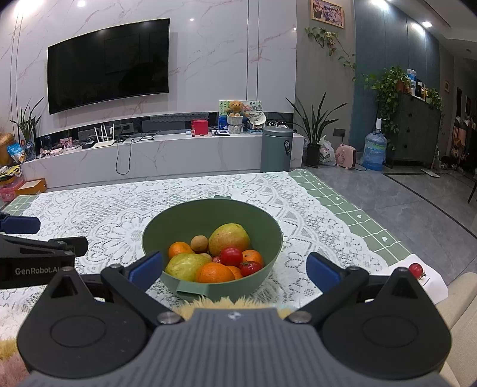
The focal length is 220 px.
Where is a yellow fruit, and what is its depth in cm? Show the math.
Location: (231, 234)
Edge pixels: (208, 242), (247, 235)
Size in the image = √((247 − 208)² + (242 − 235)²) = 40 px
Physical size ≈ 6.3 cm
Distance = focal length × physical size ÷ size in the image = 220 × 6.3 ÷ 40 = 34.6 cm
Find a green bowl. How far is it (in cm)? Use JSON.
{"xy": [181, 222], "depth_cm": 37.6}
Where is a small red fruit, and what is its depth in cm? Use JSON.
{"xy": [416, 269], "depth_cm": 29.4}
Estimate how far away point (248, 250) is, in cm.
33.9
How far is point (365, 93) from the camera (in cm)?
205.5
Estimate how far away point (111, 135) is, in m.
1.754
